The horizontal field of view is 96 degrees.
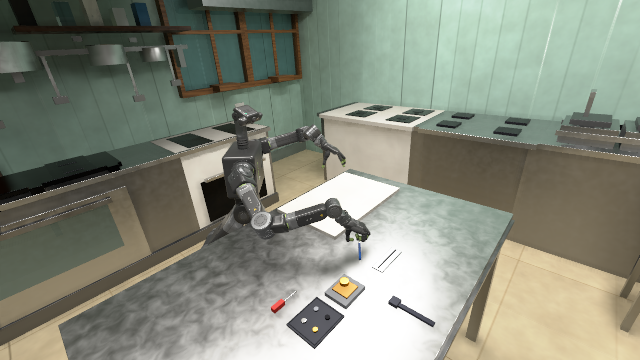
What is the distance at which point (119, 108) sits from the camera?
3.070 metres

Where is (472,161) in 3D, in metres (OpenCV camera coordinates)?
(1.395, -0.169, 2.629)

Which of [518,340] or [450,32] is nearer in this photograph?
[518,340]

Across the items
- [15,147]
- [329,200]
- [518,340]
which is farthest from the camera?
[15,147]

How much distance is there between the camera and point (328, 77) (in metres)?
4.402

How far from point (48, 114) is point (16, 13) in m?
0.857

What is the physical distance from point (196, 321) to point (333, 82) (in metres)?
3.965

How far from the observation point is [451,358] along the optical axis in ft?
5.611

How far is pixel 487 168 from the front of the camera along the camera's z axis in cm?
256.3

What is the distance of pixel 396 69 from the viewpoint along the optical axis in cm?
363.5

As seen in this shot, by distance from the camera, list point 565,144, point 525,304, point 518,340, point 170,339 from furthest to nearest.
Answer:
point 565,144 → point 525,304 → point 518,340 → point 170,339

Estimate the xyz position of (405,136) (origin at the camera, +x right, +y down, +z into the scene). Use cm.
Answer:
(89.1, -45.3, 299.4)

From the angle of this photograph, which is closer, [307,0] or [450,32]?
[450,32]

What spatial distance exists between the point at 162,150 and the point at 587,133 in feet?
11.260

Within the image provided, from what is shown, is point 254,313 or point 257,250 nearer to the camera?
point 254,313

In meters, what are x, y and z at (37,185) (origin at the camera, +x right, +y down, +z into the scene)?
(-1.891, 0.037, 1.923)

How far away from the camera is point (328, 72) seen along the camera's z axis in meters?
4.369

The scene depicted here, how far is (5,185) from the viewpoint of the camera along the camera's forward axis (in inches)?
77.53

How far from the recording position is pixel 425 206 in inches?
62.23

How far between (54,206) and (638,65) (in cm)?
454.1

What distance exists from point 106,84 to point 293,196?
2.315 m

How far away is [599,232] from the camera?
2.184 meters

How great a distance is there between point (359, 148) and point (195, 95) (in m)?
2.110
